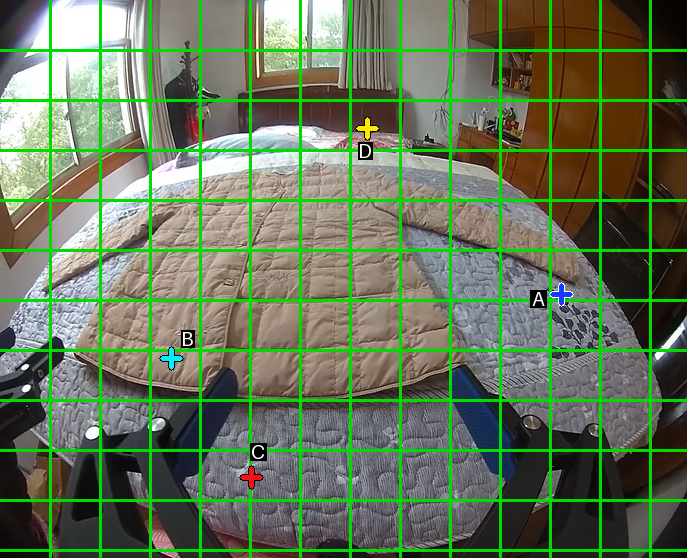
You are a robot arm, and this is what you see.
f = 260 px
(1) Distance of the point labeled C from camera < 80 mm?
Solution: No
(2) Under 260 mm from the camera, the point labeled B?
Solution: Yes
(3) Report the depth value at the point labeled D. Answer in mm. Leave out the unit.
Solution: 2422
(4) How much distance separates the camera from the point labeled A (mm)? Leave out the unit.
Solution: 324
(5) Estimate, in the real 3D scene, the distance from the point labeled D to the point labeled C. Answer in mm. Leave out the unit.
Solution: 2977
